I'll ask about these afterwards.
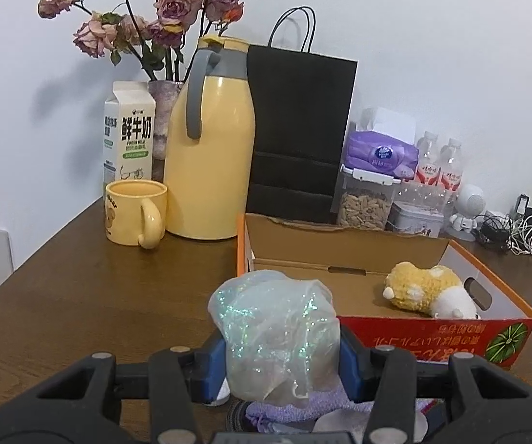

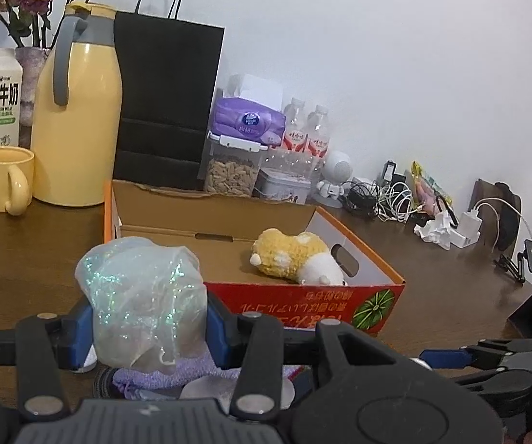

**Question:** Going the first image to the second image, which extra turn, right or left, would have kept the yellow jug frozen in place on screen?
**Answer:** left

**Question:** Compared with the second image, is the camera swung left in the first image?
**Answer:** yes

